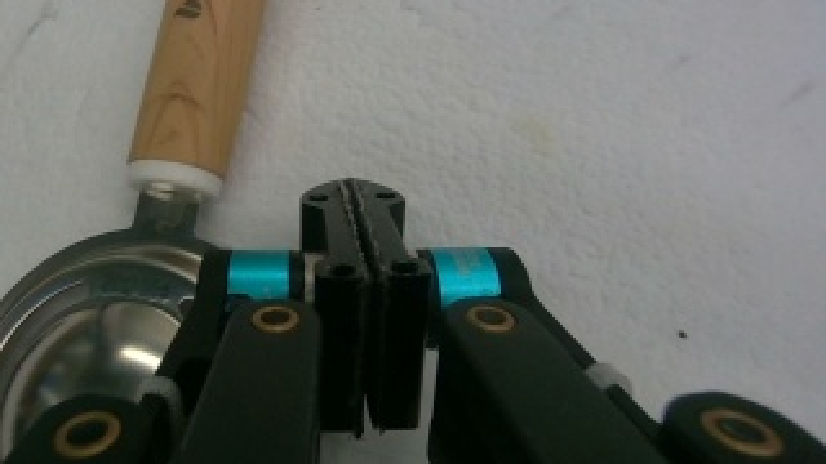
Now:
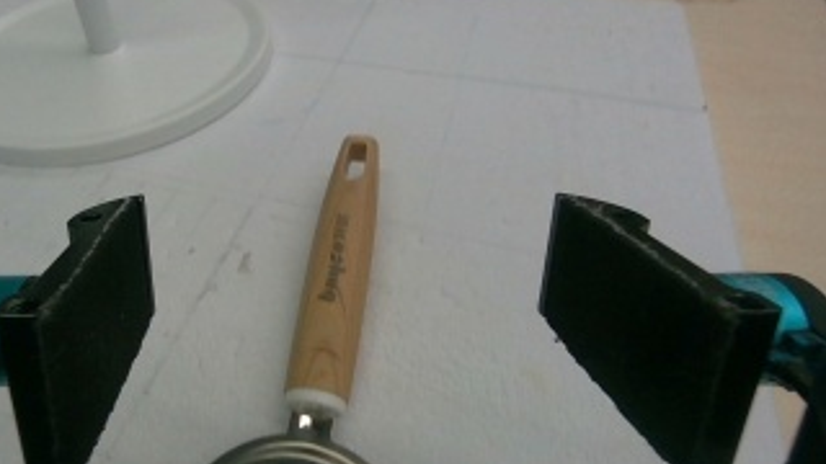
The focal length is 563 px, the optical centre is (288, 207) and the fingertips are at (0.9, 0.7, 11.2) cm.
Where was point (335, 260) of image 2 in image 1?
out of view
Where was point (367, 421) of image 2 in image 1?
[264, 206]
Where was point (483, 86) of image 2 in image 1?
out of view
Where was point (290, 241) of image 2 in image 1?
out of view
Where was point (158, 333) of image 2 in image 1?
out of view
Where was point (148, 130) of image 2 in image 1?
out of view
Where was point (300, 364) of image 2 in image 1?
[145, 122]
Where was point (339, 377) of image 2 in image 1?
[201, 139]
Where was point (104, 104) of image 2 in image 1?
out of view
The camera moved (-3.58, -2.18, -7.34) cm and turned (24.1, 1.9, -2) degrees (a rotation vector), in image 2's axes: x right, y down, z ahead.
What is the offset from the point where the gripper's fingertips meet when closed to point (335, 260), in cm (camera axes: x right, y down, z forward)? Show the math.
Same point in image 1: out of view, so can't triangulate
Estimated depth ≈ 20.3 cm
Right of the camera = (x - centre x) · depth / focal length = (335 - 288) · 20.3 / 563 = 1.7 cm
Down from the camera = (y - centre y) · depth / focal length = (260 - 207) · 20.3 / 563 = 1.9 cm
Offset = (right, down, depth) - fingertips = (1.7, 1.9, 20.3) - (0.9, 0.7, 11.2) = (0.8, 1.2, 9.1) cm
Would closing now pinch that exact spot? no
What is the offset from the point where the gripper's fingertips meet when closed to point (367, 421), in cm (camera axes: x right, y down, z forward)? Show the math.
Same point in image 1: (264, 206)
Lens distortion: small
Without the rotation = (264, 206) rotated by (-24.1, -1.9, 2) degrees = (237, 457)
Parallax in x = 237 - 367 = -130 px
Pixels from centre = 237 - 288 = -51 px
Depth = (focal length · move right - pixels from centre · move ahead) / parallax = (563 · (-3.58) - (-51) · (-7.34)) / (-130) = (-2015.54 - 374.34) / (-130) = -2389.88 / (-130) = 18.4 cm
Right of the camera = (x - centre x) · depth / focal length = (367 - 288) · 18.4 / 563 = 2.6 cm
Down from the camera = (y - centre y) · depth / focal length = (421 - 207) · 18.4 / 563 = 7.0 cm
Offset = (right, down, depth) - fingertips = (2.6, 7.0, 18.4) - (0.9, 0.7, 11.2) = (1.7, 6.3, 7.2) cm
Would closing now pinch that exact spot? no
